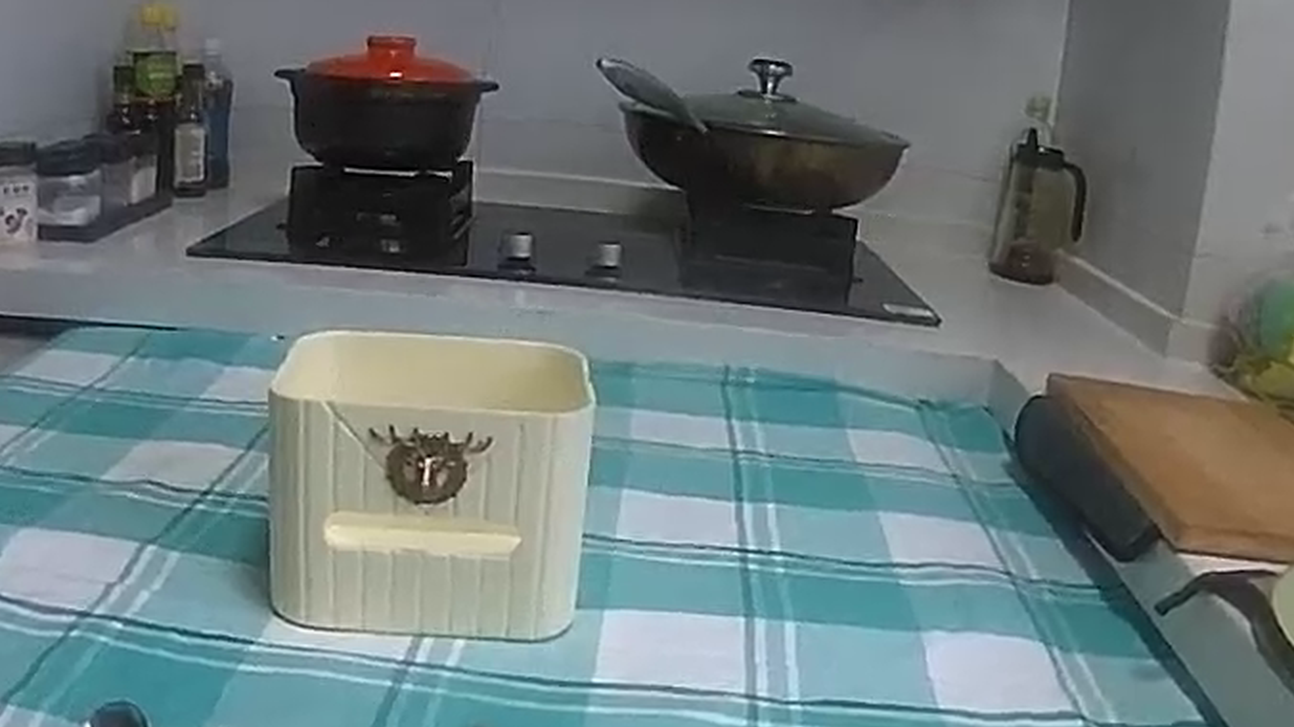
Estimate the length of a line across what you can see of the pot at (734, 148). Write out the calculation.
True size ≈ 29.8 cm
Edges: (624, 123), (907, 143)
Size in pixels = √((907 - 624)² + (143 - 123)²) = 284 px
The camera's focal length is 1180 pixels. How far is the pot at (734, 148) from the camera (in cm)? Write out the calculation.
Depth = focal length × true size / size in pixels = 1180 × 29.8 / 284 = 123.8 cm
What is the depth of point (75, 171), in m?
1.124
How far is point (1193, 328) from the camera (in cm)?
105.5
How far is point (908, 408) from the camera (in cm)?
100.2
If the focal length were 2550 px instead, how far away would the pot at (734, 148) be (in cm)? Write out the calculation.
Depth = focal length × true size / size in pixels = 2550 × 29.8 / 284 = 267.6 cm
